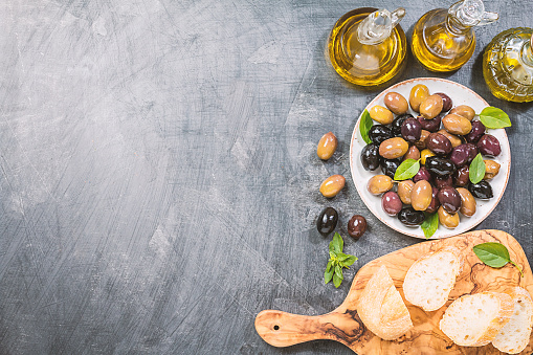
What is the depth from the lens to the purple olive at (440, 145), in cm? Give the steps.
Edges: (428, 136), (450, 152)
True span across the view ≈ 2.7 cm
Span in the image = √((450 - 428)² + (152 - 136)²) = 27 px
Focal length ≈ 660 px
Distance = focal length · true span / span in the image = 660 · 2.7 / 27 = 66.0 cm
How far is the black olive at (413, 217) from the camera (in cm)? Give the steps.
Edges: (397, 216), (425, 216)
True span across the view ≈ 2.7 cm
Span in the image = 425 - 397 = 28 px
Distance = focal length · true span / span in the image = 660 · 2.7 / 28 = 63.6 cm
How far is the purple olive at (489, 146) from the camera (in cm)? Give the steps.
Edges: (476, 146), (500, 146)
True span across the view ≈ 2.4 cm
Span in the image = 500 - 476 = 24 px
Distance = focal length · true span / span in the image = 660 · 2.4 / 24 = 66.0 cm
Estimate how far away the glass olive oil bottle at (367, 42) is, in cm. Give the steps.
Edges: (327, 47), (407, 47)
True span across the view ≈ 8.1 cm
Span in the image = 407 - 327 = 80 px
Distance = focal length · true span / span in the image = 660 · 8.1 / 80 = 66.8 cm
